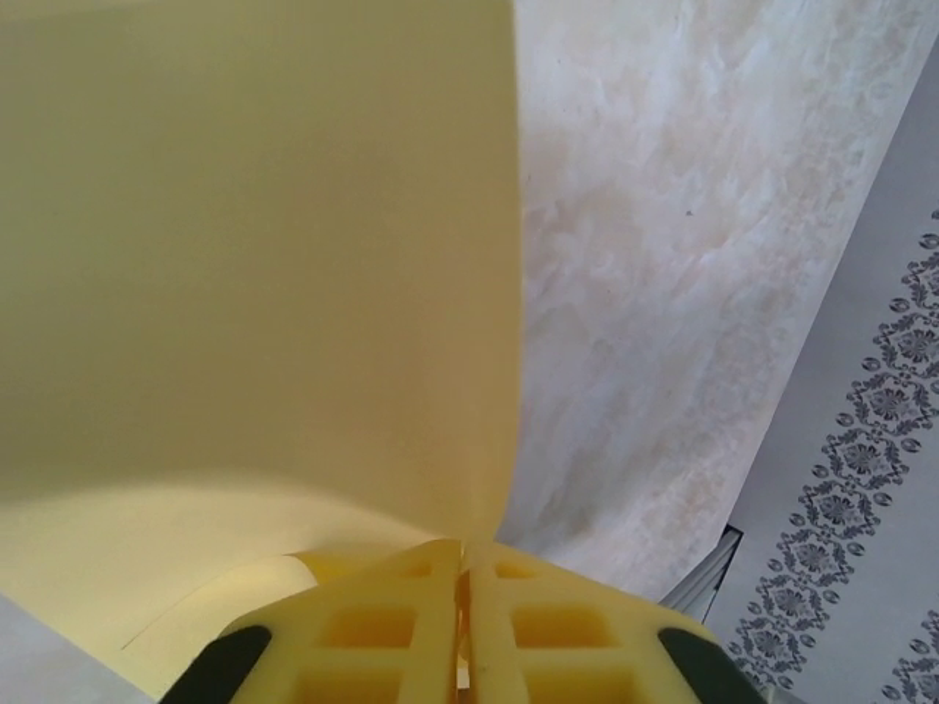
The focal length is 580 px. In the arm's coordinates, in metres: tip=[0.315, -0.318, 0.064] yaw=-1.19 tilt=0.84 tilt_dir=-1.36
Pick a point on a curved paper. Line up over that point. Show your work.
Curved paper: at (258, 194)
Spot straight below the gripper: (300, 438)
Gap right in the picture ≈ 0.002 m
Gap up in the picture ≈ 0.051 m
Picture right, in the arm's axes = (cos(yaw), sin(yaw)) = (cos(-1.19), sin(-1.19)) = (0.372, -0.928)
Picture up, in the arm's axes = (-sin(yaw), cos(yaw)) = (0.928, 0.372)
Move = gap right × picture right + gap up × picture up = 0.002 × (0.372, -0.928) + 0.051 × (0.928, 0.372) = (0.048, 0.017) m
Target = tip + move = (0.315, -0.318) + (0.048, 0.017) = (0.363, -0.301) m
Distance to move = √(0.048² + 0.017²) = 0.051 m
Lined up before the move (within 0.02 m)? 0.051 ≥ 0.02, so no
